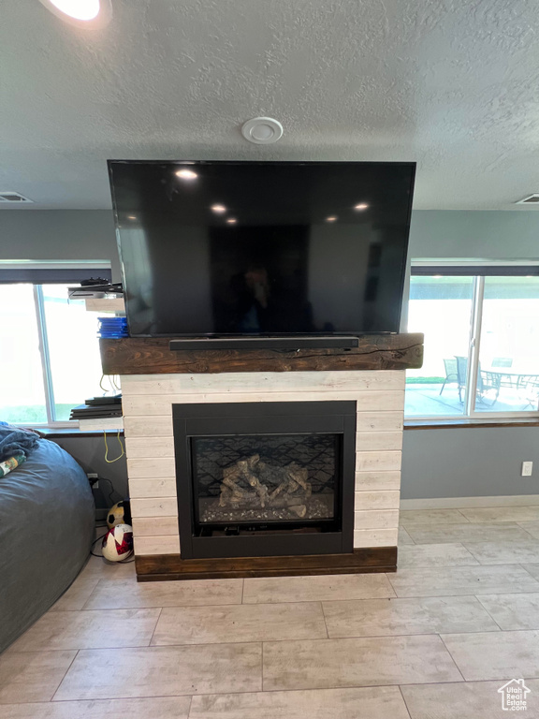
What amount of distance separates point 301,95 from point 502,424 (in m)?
2.59

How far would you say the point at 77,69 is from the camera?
0.99 m

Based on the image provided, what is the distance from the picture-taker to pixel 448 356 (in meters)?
2.65

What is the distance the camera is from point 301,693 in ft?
3.99

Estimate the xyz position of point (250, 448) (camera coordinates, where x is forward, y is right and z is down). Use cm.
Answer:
(194, -12, 56)

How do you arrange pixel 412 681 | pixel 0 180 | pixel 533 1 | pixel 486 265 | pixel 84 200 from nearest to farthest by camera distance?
pixel 533 1, pixel 412 681, pixel 0 180, pixel 84 200, pixel 486 265

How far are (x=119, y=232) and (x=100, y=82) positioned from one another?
566 millimetres

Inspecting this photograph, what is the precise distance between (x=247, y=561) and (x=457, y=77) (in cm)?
239

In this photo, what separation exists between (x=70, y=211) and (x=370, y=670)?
121 inches

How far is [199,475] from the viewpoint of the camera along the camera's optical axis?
6.15ft

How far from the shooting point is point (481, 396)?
8.75ft

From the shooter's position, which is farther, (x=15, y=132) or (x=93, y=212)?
(x=93, y=212)

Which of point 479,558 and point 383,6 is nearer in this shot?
point 383,6

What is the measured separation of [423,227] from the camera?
2.25m

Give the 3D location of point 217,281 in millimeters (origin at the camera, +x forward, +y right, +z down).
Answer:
(1539, -260, -391)

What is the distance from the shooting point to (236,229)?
1.50 metres

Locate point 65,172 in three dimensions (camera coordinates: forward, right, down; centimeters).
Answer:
(163, -108, -99)

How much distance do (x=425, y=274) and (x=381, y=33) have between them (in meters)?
1.85

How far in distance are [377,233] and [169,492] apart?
1.79 metres

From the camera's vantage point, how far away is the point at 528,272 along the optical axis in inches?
97.1

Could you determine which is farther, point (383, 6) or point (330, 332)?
point (330, 332)

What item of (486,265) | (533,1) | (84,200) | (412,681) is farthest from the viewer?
(486,265)

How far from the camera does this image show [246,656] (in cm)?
135
